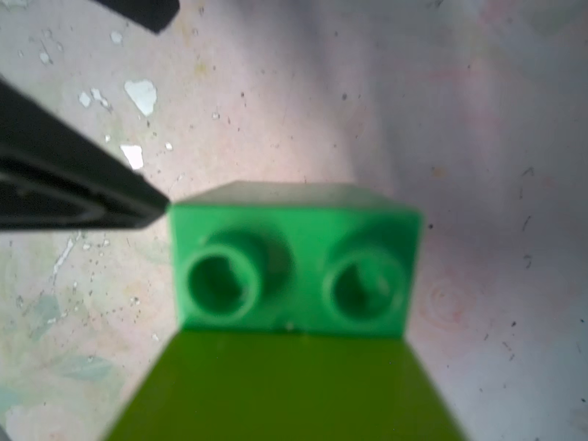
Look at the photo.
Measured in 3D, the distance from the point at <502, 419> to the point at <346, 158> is 24 centimetres.
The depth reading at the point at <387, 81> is 15 centimetres.
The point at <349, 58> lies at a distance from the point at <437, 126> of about 7 centimetres.
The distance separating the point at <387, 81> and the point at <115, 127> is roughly 17 centimetres.
